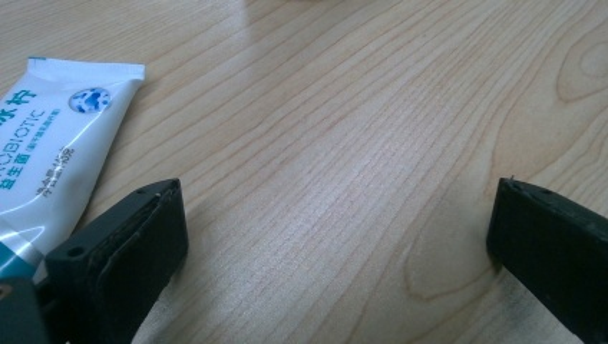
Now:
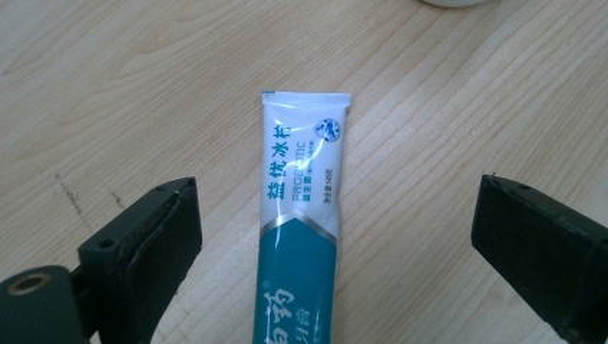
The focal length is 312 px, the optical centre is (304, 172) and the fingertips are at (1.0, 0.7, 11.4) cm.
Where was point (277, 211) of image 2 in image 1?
out of view
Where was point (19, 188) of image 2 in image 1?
out of view
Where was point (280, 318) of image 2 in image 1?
out of view
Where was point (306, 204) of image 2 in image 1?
[2, 193]
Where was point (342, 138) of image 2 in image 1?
[115, 112]
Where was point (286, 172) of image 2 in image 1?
out of view
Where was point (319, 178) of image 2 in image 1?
[42, 158]
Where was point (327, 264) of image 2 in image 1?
out of view
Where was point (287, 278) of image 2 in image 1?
out of view
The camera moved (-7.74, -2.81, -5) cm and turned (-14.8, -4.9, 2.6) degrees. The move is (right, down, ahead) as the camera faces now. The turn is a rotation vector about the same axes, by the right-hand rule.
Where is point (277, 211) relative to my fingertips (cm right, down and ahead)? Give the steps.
Match in image 1: out of view, so can't triangulate
Depth ≈ 14.0 cm
Right of the camera = (x - centre x) · depth / focal length = (277 - 304) · 14.0 / 312 = -1.2 cm
Down from the camera = (y - centre y) · depth / focal length = (211 - 172) · 14.0 / 312 = 1.8 cm
Offset = (right, down, depth) - fingertips = (-1.2, 1.8, 14.0) - (1.0, 0.7, 11.4) = (-2.2, 1.1, 2.6) cm
Would the fingertips close on that exact spot? no
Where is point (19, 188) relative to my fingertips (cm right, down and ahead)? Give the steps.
Match in image 1: out of view, so can't triangulate
Depth ≈ 17.7 cm
Right of the camera = (x - centre x) · depth / focal length = (19 - 304) · 17.7 / 312 = -16.2 cm
Down from the camera = (y - centre y) · depth / focal length = (188 - 172) · 17.7 / 312 = 0.9 cm
Offset = (right, down, depth) - fingertips = (-16.2, 0.9, 17.7) - (1.0, 0.7, 11.4) = (-17.2, 0.2, 6.3) cm
Would the fingertips close on that exact spot? no
